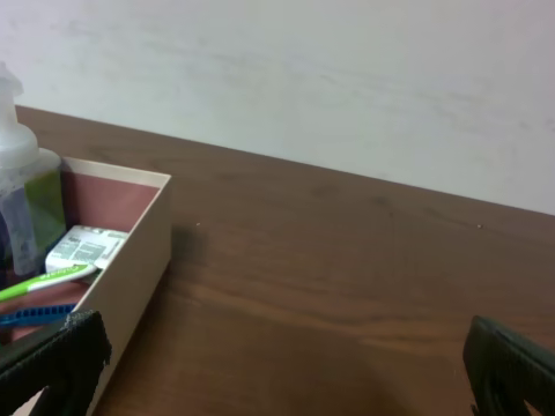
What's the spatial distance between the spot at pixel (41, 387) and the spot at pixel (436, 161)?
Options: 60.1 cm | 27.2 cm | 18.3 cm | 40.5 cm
60.1 cm
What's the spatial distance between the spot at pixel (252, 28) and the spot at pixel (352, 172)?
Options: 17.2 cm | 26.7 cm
26.7 cm
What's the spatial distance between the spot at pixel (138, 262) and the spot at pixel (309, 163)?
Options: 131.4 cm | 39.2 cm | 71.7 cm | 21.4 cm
39.2 cm
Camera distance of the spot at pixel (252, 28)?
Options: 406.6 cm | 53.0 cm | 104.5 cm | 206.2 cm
53.0 cm
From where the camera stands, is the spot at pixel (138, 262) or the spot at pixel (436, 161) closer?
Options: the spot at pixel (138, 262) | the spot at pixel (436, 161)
the spot at pixel (138, 262)
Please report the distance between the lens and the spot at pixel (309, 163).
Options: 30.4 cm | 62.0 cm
62.0 cm
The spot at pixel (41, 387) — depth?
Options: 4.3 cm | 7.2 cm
7.2 cm
